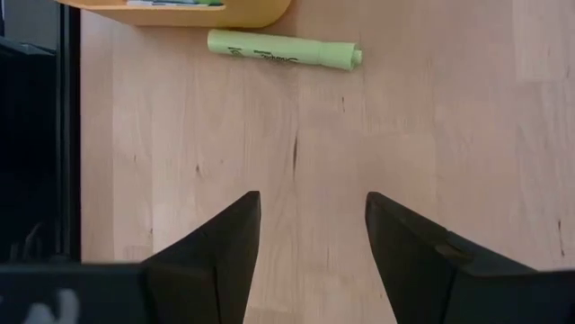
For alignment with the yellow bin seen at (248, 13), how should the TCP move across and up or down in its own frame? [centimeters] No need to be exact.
The alignment correction needed for the yellow bin seen at (248, 13) in the end effector's frame is 4 centimeters to the left and 8 centimeters up.

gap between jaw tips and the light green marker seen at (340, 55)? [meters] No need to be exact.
Close to 0.13 meters.

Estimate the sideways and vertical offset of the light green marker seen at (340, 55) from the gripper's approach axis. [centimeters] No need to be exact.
It's 3 centimeters to the right and 5 centimeters up.

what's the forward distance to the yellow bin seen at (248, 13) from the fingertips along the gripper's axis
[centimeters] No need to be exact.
Roughly 13 centimeters ahead of the tips.

